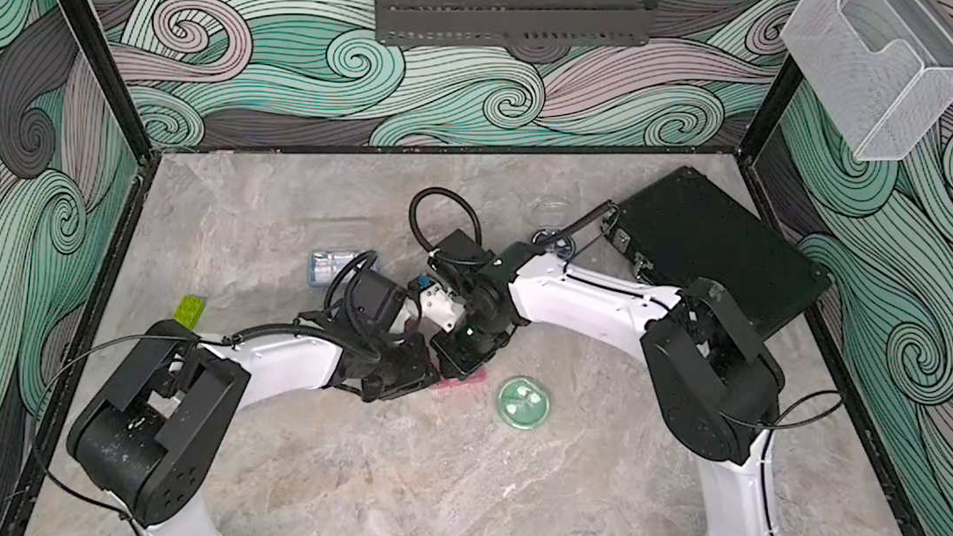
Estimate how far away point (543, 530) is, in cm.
81.0
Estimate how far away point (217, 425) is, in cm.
48.3
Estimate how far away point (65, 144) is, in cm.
102.5
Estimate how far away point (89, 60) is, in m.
1.086
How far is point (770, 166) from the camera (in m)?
1.219
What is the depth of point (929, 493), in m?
0.847
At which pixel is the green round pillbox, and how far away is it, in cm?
(524, 403), 89.9 cm
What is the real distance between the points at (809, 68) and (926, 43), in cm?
17.9
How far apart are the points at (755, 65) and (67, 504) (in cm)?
126.9
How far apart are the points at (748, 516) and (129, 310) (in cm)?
88.0
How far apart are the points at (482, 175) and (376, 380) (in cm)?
52.0
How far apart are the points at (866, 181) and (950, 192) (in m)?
0.147
